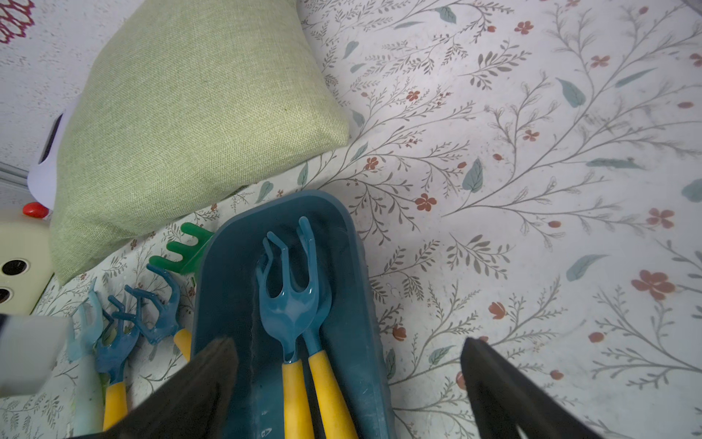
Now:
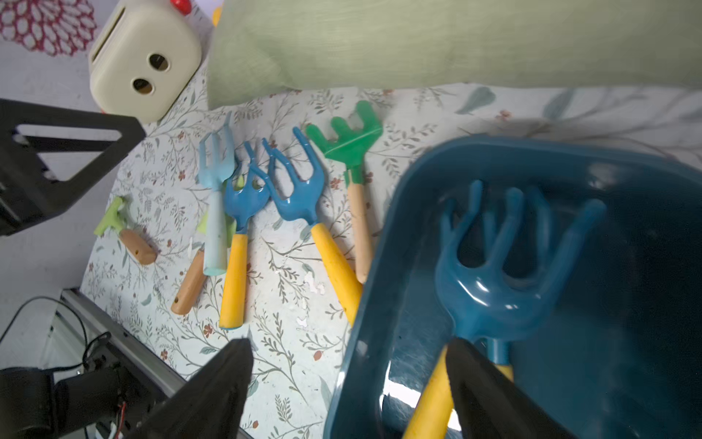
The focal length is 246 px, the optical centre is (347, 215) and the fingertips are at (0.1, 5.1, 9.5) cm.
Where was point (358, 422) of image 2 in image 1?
out of view
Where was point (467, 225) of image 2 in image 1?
[271, 267]
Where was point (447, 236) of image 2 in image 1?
[261, 282]
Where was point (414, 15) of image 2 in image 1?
[171, 170]
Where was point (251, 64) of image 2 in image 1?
[84, 235]
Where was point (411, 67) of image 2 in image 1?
[192, 194]
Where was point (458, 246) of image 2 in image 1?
[268, 284]
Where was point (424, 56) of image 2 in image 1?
[194, 186]
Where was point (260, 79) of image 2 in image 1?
[97, 243]
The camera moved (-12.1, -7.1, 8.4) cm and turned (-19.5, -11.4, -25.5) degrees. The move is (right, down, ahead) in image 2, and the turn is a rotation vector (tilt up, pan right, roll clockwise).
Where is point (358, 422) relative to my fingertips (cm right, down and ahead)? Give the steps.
In image 1: out of view, so can't triangulate
Depth ~ 18.8 cm
Right of the camera ~ 0.8 cm
Down from the camera ~ 14.9 cm
Offset = (right, down, depth) - fingertips = (0.8, 14.9, 18.8) - (0.1, 5.1, 9.5) = (0.7, 9.8, 9.3) cm
Would the fingertips close on that exact spot? no
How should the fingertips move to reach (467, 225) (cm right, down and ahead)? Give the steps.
In image 1: (271, 267)
Lens distortion: small
Corrected for the turn = (271, 267) rotated by (19.5, 11.4, 25.5) degrees = (325, 158)
Parallax in x = 325 - 467 = -142 px
Pixels from centre = 325 - 347 = -22 px
Depth = (focal length * move right - pixels from centre * move ahead) / parallax = (246 * (-12.1) - (-22) * 8.4) / (-142) = (-2976.6 - (-184.8)) / (-142) = -2791.8 / (-142) = 19.7 cm
Right of the camera = (x - centre x) * depth / focal length = (467 - 347) * 19.7 / 246 = 9.6 cm
Down from the camera = (y - centre y) * depth / focal length = (225 - 215) * 19.7 / 246 = 0.8 cm
Offset = (right, down, depth) - fingertips = (9.6, 0.8, 19.7) - (0.1, 5.1, 9.5) = (9.5, -4.3, 10.2) cm
Would the fingertips close on that exact spot? no
